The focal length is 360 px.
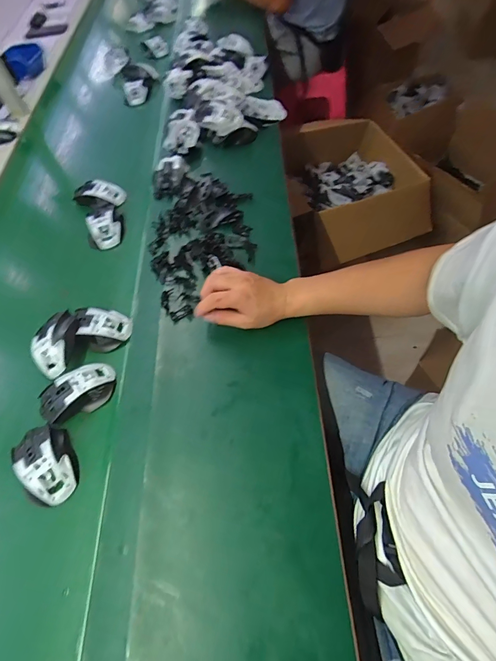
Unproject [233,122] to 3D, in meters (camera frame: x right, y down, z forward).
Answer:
(-0.032, -0.474, 0.822)

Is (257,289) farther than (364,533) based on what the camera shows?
Yes

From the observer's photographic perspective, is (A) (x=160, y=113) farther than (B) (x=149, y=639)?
Yes

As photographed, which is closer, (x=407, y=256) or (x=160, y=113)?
(x=407, y=256)

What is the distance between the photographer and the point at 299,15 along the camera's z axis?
3.799 feet

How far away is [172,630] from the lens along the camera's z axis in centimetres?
40.7

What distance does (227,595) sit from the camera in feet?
1.37

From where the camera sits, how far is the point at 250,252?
693mm

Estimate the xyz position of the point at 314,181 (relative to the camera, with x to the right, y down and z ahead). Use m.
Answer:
(0.231, -0.515, 1.245)

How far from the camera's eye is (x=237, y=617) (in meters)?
0.41

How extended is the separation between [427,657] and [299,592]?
0.16 meters

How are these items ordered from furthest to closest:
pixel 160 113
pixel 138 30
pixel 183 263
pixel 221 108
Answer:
1. pixel 138 30
2. pixel 160 113
3. pixel 221 108
4. pixel 183 263

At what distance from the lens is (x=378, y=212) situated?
1112mm

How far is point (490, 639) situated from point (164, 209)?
806 mm

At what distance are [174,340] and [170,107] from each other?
2.329 feet

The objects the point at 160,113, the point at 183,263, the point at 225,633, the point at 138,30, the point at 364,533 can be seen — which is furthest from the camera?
the point at 138,30

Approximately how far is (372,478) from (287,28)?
1.40 metres

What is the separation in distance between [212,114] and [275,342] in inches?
22.37

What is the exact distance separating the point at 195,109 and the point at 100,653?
1016mm

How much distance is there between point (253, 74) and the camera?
946 millimetres

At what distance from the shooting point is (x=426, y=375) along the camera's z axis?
104.9cm

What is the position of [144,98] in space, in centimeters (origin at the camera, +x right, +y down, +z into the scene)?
(-28.3, -63.7, 99.0)

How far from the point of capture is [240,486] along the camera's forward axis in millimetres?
469
